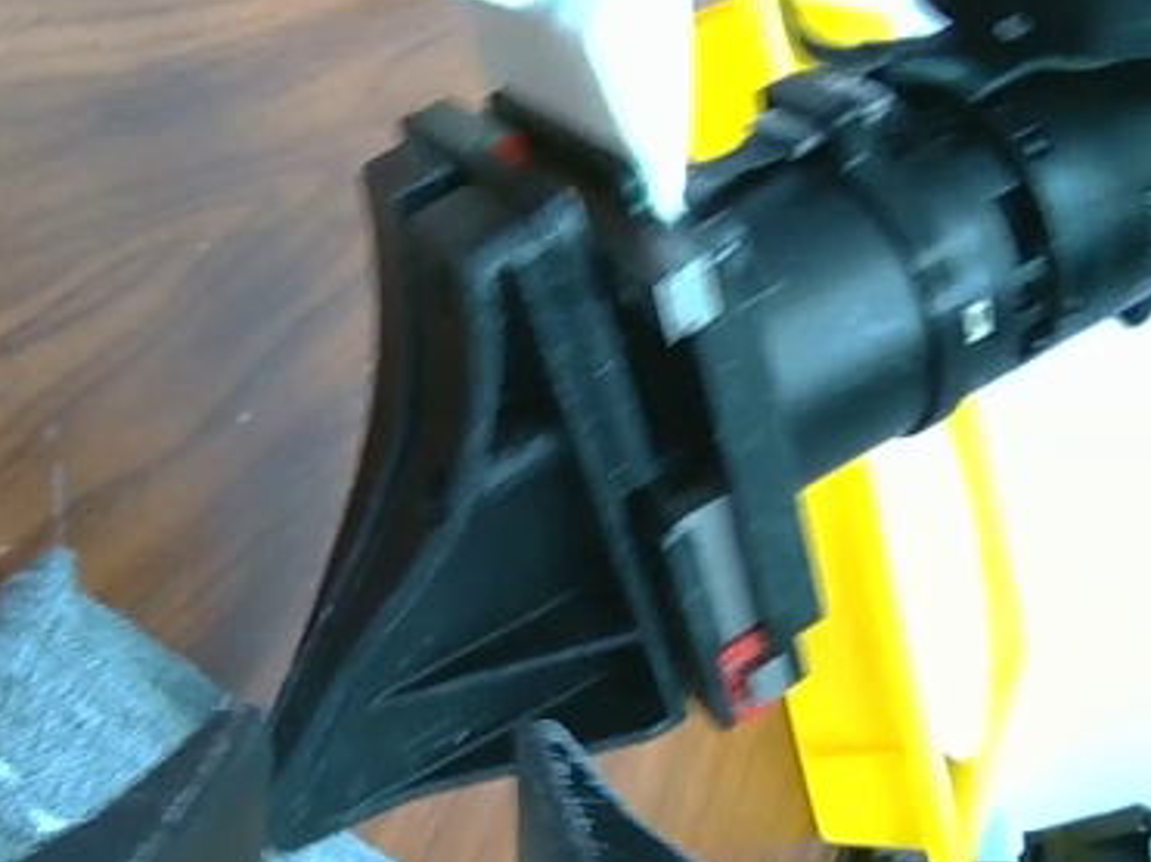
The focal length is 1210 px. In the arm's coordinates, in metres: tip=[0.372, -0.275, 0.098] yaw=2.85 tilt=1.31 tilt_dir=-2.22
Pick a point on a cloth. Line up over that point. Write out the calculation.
Cloth: at (44, 705)
Going straight down, the gripper lands at: (35, 775)
Gap right in the picture ≈ 0.001 m
Gap up in the picture ≈ 0.011 m
Picture right, in the arm's axes = (cos(yaw), sin(yaw)) = (cos(2.85), sin(2.85)) = (-0.958, 0.287)
Picture up, in the arm's axes = (-sin(yaw), cos(yaw)) = (-0.287, -0.958)
Move = gap right × picture right + gap up × picture up = 0.001 × (-0.958, 0.287) + 0.011 × (-0.287, -0.958) = (-0.004, -0.010) m
Target = tip + move = (0.372, -0.275) + (-0.004, -0.010) = (0.368, -0.285) m
Distance to move = √((-0.004)² + (-0.010)²) = 0.011 m
Lined up to begin with (within 0.02 m)? 0.011 < 0.02, so yes
